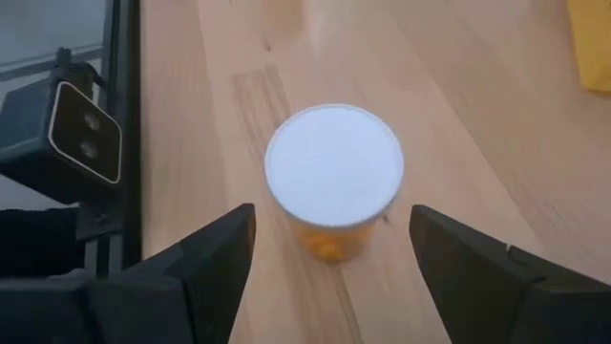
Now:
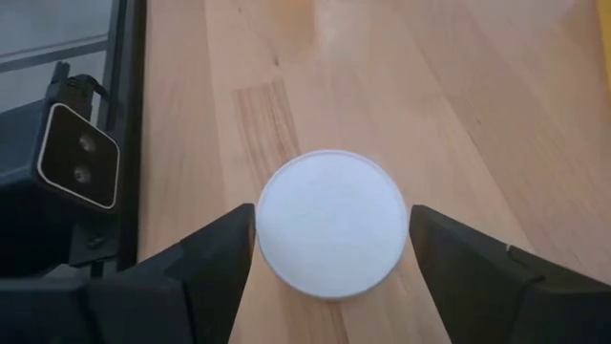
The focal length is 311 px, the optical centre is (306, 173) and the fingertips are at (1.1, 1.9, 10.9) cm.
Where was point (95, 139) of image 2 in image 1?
[99, 119]
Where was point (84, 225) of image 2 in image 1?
[89, 203]
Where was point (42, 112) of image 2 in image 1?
[50, 88]
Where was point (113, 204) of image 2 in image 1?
[117, 179]
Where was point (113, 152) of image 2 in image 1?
[115, 132]
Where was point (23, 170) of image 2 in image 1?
[33, 141]
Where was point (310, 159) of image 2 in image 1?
[307, 114]
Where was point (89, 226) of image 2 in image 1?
[94, 203]
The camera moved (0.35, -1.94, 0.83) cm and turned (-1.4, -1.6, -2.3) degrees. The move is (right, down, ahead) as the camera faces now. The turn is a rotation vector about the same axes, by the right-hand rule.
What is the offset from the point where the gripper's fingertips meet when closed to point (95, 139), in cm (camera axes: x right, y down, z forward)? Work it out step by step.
Match in image 1: (99, 119)
Lens distortion: small
Corrected for the turn = (99, 119) rotated by (1.4, 1.6, 2.3) degrees = (113, 104)
Disparity in y = 104 - 139 = -35 px
Pixels from centre = 104 - 173 = -69 px
Depth = (focal length * move down - pixels from centre * move ahead) / disparity = (311 * (-1.94) - (-69) * 0.83) / (-35) = (-603.34 - (-57.27)) / (-35) = -546.07 / (-35) = 15.6 cm
Right of the camera = (x - centre x) * depth / focal length = (95 - 306) * 15.6 / 311 = -10.6 cm
Down from the camera = (y - centre y) * depth / focal length = (139 - 173) * 15.6 / 311 = -1.7 cm
From the fingertips = (right, down, depth) - fingertips = (-10.6, -1.7, 15.6) - (1.1, 1.9, 10.9) = (-11.7, -3.6, 4.7) cm
If I closed now, would that point be between the fingertips? no
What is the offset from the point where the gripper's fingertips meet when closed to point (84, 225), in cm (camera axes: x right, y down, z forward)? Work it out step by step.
Match in image 1: (89, 203)
Lens distortion: small
Corrected for the turn = (89, 203) rotated by (1.4, 1.6, 2.3) degrees = (101, 186)
Disparity in y = 186 - 225 = -39 px
Pixels from centre = 186 - 173 = 13 px
Depth = (focal length * move down - pixels from centre * move ahead) / disparity = (311 * (-1.94) - 13 * 0.83) / (-39) = (-603.34 - 10.79) / (-39) = -614.13 / (-39) = 15.7 cm
Right of the camera = (x - centre x) * depth / focal length = (84 - 306) * 15.7 / 311 = -11.2 cm
Down from the camera = (y - centre y) * depth / focal length = (225 - 173) * 15.7 / 311 = 2.6 cm
From the fingertips = (right, down, depth) - fingertips = (-11.2, 2.6, 15.7) - (1.1, 1.9, 10.9) = (-12.3, 0.7, 4.8) cm
If I closed now, would that point be between the fingertips? no
